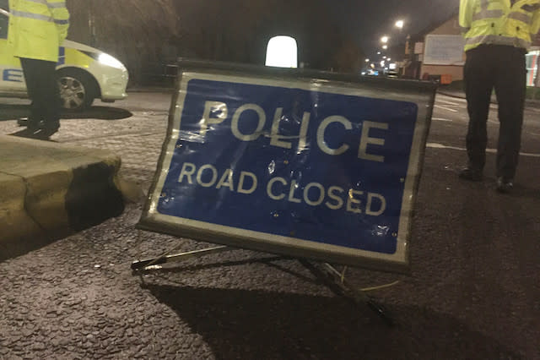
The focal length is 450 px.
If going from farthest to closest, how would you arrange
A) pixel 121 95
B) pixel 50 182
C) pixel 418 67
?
1. pixel 418 67
2. pixel 121 95
3. pixel 50 182

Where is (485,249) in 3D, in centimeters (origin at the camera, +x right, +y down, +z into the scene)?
(133, 43, 279)

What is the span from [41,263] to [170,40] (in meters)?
26.0

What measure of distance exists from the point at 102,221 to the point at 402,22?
64.8m

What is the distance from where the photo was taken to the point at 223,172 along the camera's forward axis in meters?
2.14

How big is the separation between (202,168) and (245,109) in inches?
13.9

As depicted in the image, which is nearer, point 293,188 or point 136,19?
point 293,188

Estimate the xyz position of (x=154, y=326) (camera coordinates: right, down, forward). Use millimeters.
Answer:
(-457, 581, 1788)

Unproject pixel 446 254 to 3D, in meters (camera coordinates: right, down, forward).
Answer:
(1.06, 0.45, 2.69)

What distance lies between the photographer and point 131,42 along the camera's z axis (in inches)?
824

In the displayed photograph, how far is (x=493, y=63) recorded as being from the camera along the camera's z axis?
13.6 ft

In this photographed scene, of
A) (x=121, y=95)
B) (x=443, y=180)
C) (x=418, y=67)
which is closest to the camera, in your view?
(x=443, y=180)

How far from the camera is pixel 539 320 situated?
198 cm

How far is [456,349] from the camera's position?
1.75 metres

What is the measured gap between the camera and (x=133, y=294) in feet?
6.65

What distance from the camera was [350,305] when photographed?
80.9 inches

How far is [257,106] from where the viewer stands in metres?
2.13

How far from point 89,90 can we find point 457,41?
53.0 metres

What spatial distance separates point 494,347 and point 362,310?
535 mm

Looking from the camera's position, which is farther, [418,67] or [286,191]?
[418,67]

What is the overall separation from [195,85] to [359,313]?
1317mm

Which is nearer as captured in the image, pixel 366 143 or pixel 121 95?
pixel 366 143

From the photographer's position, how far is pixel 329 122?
2055 mm
